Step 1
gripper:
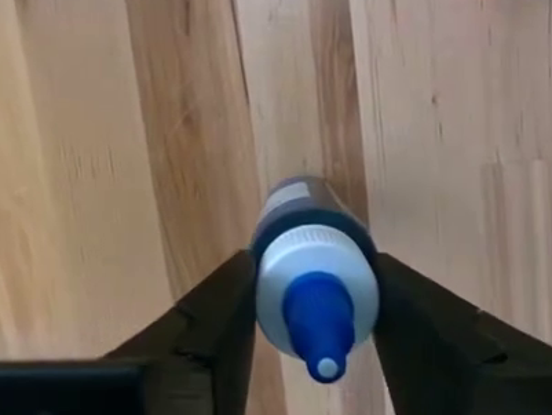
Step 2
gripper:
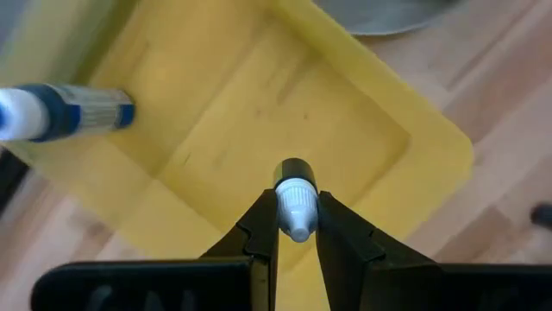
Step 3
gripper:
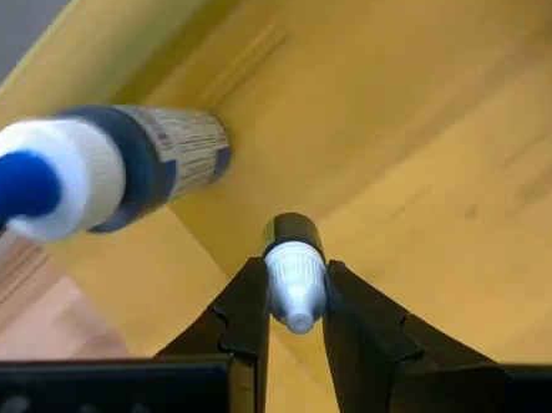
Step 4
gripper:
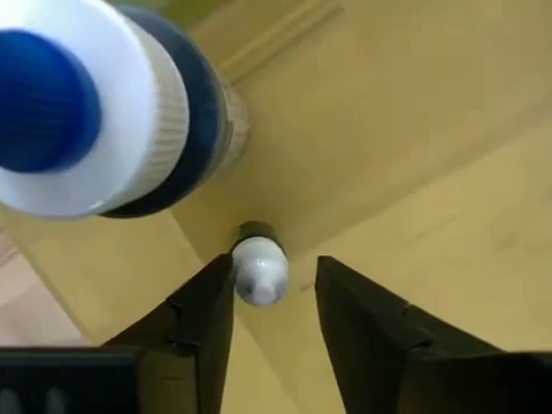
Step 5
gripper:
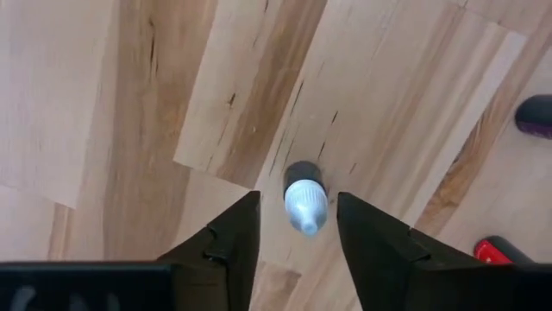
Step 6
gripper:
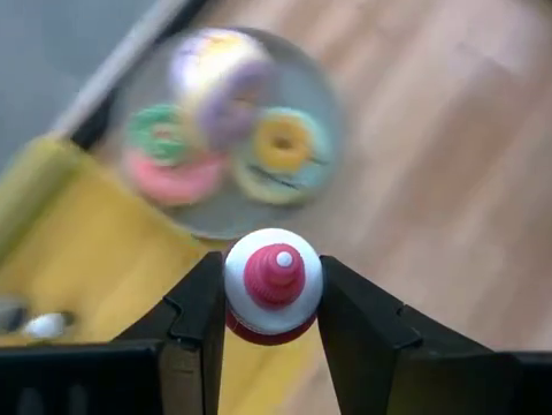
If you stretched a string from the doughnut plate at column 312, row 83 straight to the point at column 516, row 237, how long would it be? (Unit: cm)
22.3cm
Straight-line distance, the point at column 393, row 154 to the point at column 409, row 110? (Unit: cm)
4.7cm
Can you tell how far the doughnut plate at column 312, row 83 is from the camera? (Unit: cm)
34.2cm
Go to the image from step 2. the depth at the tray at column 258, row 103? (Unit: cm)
22.0cm
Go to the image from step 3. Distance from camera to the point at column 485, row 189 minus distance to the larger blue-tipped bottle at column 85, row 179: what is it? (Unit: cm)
7.6cm
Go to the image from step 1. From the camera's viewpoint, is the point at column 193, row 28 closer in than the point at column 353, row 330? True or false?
False
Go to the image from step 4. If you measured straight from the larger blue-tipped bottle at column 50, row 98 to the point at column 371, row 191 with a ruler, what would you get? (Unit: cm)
11.9cm
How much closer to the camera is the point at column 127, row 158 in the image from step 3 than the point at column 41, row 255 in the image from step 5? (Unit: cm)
6.4cm
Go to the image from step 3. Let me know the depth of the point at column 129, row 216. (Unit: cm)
10.4cm
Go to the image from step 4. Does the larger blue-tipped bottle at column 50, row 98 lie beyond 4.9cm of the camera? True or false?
False
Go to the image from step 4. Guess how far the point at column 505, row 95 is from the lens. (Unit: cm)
13.3cm
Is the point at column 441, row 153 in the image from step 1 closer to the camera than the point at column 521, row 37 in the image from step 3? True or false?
False
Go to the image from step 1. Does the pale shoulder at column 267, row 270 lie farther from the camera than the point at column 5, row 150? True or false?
False
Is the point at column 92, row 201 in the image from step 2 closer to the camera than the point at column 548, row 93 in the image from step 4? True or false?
False
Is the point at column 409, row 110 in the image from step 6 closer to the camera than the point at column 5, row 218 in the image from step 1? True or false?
False
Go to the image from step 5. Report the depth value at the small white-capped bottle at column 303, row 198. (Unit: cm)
10.7cm
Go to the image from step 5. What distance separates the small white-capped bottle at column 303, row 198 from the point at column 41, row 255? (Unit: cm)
16.3cm
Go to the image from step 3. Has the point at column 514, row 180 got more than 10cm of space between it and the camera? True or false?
True
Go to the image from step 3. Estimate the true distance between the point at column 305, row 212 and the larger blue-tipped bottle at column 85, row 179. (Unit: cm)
10.5cm
